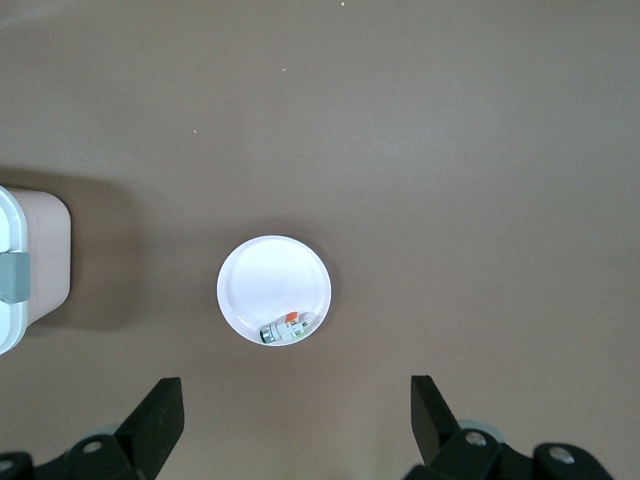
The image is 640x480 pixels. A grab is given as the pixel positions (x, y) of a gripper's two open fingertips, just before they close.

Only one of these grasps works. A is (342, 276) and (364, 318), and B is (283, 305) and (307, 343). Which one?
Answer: B

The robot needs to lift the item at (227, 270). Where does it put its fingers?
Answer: [[279, 305], [300, 347]]

